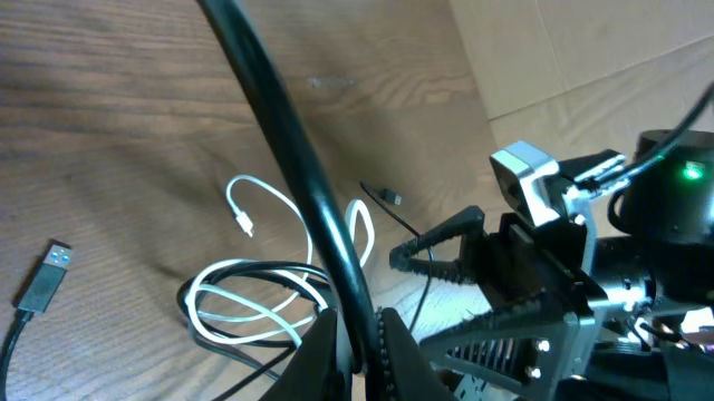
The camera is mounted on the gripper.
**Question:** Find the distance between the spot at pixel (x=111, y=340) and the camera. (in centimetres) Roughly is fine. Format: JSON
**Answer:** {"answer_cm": 24}

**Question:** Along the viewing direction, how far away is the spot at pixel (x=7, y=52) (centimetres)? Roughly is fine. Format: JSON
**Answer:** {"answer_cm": 23}

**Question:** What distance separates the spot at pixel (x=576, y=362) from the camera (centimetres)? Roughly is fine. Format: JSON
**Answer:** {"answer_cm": 18}

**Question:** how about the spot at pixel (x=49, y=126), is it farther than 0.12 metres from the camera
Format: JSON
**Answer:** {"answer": true}

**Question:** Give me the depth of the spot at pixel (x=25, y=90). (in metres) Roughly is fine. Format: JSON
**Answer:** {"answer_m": 0.23}

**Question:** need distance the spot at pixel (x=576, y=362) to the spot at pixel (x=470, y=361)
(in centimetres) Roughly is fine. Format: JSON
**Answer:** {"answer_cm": 5}

